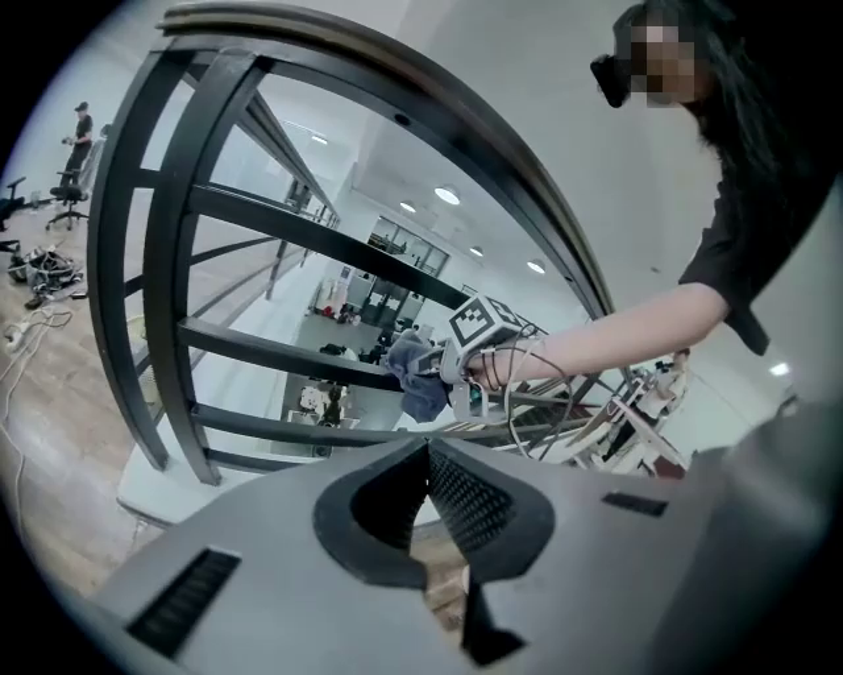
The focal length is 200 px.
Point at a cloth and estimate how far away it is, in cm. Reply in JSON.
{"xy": [426, 400], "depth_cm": 32.7}
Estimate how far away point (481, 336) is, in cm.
24.5
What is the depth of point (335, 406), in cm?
329.1
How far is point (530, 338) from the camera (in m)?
0.250
